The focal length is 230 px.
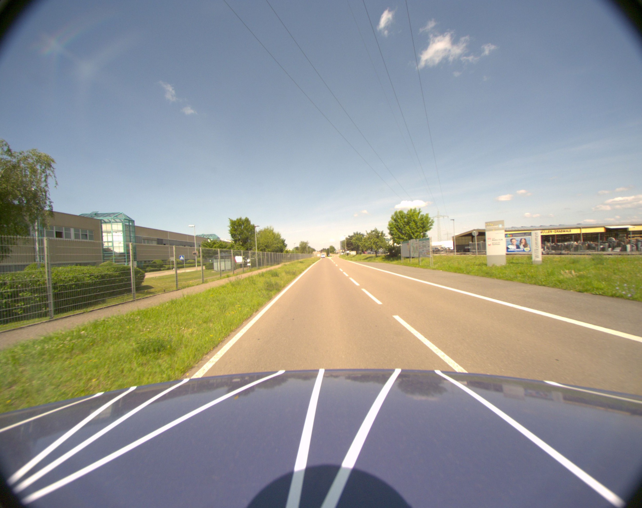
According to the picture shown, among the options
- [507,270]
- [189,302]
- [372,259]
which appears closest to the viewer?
[189,302]

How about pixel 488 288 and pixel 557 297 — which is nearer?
pixel 557 297

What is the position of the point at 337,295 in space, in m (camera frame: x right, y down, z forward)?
(0.60, 1.55, 9.09)

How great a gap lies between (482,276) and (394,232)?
18.6 m

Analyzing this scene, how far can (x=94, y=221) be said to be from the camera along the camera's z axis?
129 ft

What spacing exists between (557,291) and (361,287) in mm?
7403

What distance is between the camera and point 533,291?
8702mm

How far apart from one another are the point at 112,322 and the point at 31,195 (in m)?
13.1

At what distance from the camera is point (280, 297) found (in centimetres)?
888

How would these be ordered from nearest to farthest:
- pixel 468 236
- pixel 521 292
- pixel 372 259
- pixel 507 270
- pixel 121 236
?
pixel 521 292
pixel 507 270
pixel 372 259
pixel 121 236
pixel 468 236

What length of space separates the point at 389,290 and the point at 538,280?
6635 millimetres

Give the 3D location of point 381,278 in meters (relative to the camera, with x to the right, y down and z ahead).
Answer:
(3.82, 1.40, 14.55)

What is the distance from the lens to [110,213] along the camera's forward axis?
42557 mm

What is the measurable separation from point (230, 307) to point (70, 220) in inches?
1837

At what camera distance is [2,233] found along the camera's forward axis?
1144 cm

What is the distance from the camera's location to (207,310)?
6643 mm

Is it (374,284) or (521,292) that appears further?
(374,284)

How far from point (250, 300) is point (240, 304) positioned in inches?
17.8

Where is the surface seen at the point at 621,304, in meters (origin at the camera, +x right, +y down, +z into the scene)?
(8.35, 1.34, 6.30)

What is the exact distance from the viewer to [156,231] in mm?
55555

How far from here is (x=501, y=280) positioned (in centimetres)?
1142

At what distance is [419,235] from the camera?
2916cm

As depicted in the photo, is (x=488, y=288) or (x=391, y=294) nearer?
(x=391, y=294)
